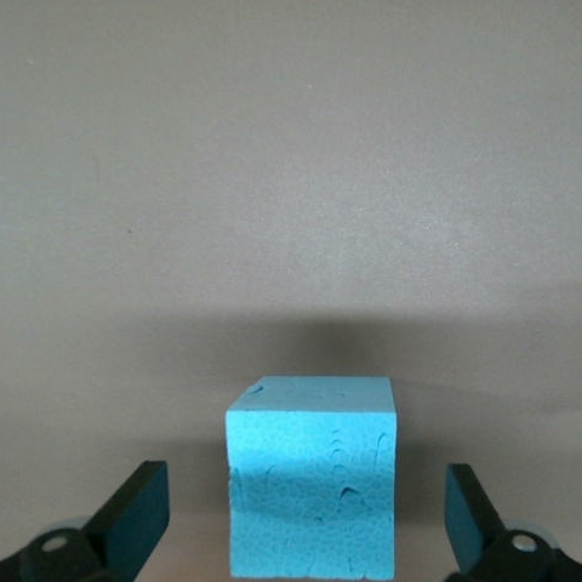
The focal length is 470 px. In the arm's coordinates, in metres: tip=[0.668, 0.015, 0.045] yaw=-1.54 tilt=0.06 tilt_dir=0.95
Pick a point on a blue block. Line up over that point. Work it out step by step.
Blue block: pixel (312, 441)
Spot straight below the gripper: (308, 473)
Offset right in the image ≈ 0.001 m
Offset up in the image ≈ 0.013 m
Image right, in the arm's axes = (cos(yaw), sin(yaw)) = (cos(-1.54), sin(-1.54)) = (0.031, -1.000)
Image up, in the arm's axes = (-sin(yaw), cos(yaw)) = (1.000, 0.031)
Move = offset right × image right + offset up × image up = 0.001 × (0.031, -1.000) + 0.013 × (1.000, 0.031) = (0.013, -0.001) m
New position = tip + move = (0.668, 0.015) + (0.013, -0.001) = (0.681, 0.014) m
Length of the move = √(0.013² + (-0.001)²) = 0.013 m
Lined up before moving (within 0.02 m)? 0.013 < 0.02, so yes
